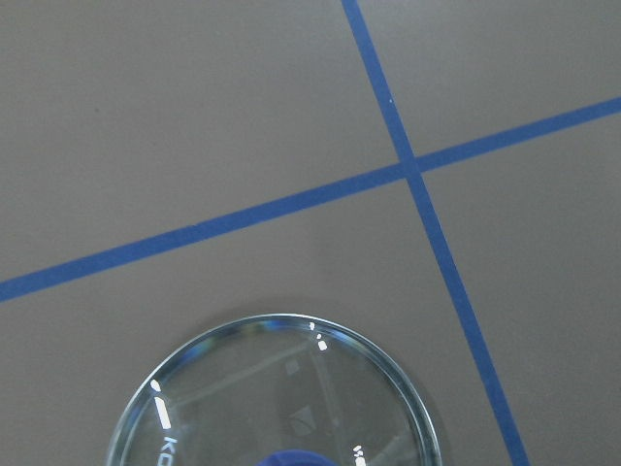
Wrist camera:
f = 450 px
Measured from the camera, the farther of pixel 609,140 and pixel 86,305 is pixel 609,140.
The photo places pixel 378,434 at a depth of 0.248 m.
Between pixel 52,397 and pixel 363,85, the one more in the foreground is pixel 52,397.
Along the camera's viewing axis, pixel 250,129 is 0.264 m out.
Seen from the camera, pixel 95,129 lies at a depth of 0.251 m.
